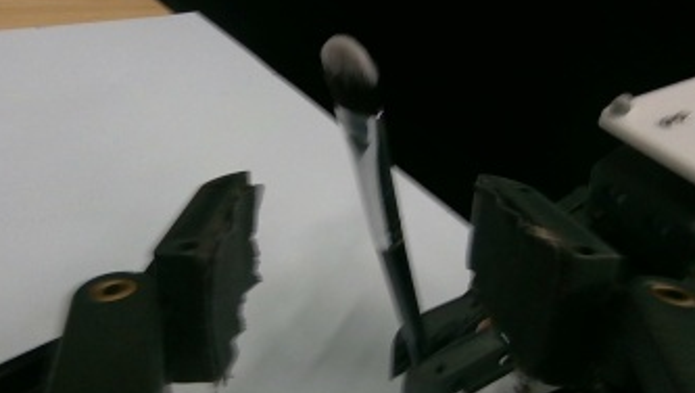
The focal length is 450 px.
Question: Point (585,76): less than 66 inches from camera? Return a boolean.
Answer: True

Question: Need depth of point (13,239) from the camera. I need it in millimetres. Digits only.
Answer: 231

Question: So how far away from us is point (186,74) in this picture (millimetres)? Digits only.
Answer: 428

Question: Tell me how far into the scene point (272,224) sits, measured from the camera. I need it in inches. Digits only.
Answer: 13.8

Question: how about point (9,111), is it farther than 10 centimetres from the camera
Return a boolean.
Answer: True

